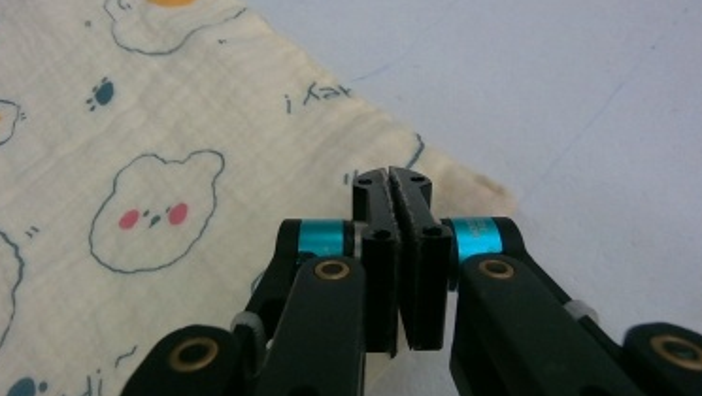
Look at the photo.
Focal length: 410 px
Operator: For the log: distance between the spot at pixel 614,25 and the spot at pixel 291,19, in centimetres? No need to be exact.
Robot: 13 centimetres
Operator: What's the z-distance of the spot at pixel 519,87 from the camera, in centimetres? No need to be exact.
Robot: 15 centimetres
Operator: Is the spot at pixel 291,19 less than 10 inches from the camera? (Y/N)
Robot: Y
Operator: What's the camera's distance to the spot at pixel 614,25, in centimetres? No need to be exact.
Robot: 15 centimetres
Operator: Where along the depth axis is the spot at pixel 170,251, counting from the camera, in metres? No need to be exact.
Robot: 0.14 metres
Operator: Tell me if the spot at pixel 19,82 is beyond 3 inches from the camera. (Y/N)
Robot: Y
